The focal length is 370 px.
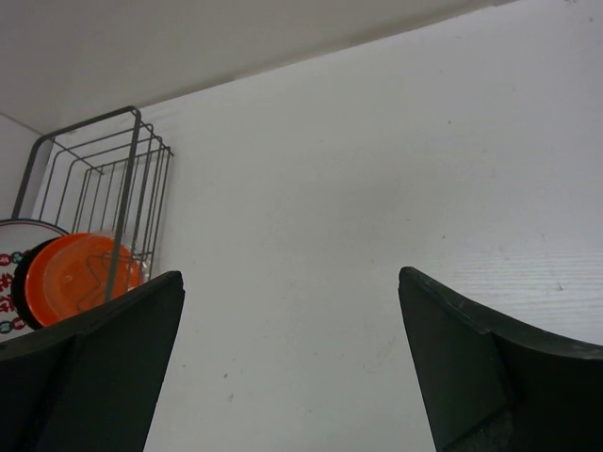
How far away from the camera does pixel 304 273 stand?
48.7 cm

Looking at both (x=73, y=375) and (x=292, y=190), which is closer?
(x=73, y=375)

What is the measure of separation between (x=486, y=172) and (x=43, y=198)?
838 mm

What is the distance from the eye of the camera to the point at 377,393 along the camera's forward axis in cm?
40.6

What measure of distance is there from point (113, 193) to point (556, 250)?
69.6cm

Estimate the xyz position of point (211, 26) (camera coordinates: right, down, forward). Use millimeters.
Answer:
(-138, -305, 557)

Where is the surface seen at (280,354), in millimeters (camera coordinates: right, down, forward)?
(-29, 157, 464)

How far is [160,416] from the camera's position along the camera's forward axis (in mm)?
502

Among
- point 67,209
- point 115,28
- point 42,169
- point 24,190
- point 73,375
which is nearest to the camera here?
point 73,375

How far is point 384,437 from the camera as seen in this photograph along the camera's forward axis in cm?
38.9

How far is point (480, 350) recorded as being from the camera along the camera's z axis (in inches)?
3.18

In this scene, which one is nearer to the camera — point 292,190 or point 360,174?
point 360,174

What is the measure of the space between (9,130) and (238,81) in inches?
21.69

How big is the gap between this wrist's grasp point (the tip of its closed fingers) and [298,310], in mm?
336

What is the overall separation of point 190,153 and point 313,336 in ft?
1.266

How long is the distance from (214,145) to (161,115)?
16.7 cm

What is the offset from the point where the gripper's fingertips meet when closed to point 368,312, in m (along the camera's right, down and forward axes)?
(0.082, 0.079, 0.290)

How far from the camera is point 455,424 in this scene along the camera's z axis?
0.095m

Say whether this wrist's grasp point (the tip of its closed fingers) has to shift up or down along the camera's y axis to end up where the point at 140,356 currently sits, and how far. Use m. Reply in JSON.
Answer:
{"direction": "down", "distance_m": 0.019}

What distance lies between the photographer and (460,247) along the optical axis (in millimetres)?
422

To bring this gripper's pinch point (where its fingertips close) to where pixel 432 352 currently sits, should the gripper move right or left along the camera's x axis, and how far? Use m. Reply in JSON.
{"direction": "right", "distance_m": 0.044}

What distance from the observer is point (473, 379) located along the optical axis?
0.084m

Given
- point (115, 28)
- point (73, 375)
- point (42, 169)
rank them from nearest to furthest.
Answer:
point (73, 375), point (115, 28), point (42, 169)

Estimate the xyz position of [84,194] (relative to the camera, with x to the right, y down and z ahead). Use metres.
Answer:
(-0.429, -0.067, 0.723)

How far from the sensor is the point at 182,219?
60.3 centimetres

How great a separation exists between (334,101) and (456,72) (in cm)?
17.3

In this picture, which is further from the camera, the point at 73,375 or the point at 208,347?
the point at 208,347
